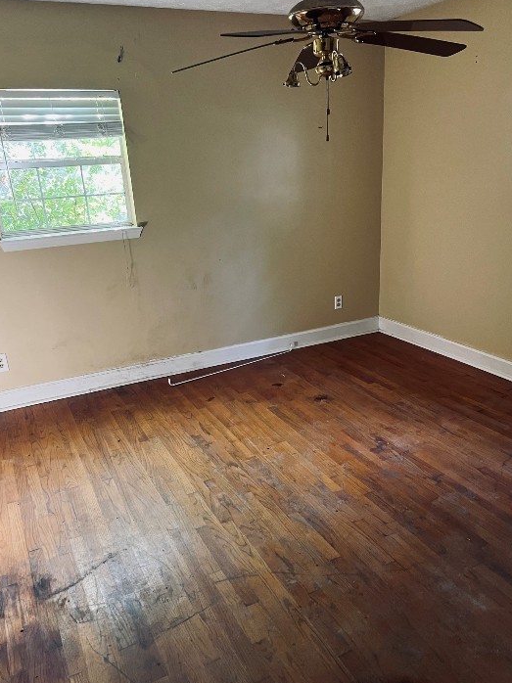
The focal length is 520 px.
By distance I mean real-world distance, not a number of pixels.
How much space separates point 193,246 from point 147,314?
0.60 metres

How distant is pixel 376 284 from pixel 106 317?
235 centimetres

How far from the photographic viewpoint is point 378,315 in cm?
475

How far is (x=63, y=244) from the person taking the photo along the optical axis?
343 centimetres

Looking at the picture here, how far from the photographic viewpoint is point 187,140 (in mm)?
3632

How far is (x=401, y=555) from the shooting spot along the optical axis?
82.0 inches

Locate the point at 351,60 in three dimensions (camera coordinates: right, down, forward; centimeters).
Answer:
(73, -213, 402)

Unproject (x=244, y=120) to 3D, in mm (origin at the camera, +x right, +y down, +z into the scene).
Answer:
(-83, -1570, 3770)

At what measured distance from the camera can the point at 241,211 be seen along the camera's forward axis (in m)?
3.93

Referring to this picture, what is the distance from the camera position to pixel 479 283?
3.71 meters

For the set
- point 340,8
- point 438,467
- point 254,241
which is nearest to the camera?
point 340,8

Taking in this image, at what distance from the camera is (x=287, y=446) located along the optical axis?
9.69 feet

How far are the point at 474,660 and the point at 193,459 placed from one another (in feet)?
5.45

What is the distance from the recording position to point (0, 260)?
3.32m

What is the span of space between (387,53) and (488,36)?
99 cm

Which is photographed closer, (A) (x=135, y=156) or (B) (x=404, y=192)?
(A) (x=135, y=156)

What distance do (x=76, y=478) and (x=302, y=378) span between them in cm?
174

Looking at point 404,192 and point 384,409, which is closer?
point 384,409

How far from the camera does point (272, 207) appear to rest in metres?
4.03

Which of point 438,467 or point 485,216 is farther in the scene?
point 485,216

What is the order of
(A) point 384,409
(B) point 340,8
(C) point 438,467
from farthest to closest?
(A) point 384,409
(C) point 438,467
(B) point 340,8

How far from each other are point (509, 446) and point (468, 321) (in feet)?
4.24

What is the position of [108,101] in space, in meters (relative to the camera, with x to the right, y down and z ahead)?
(-0.94, -1.53, 3.39)
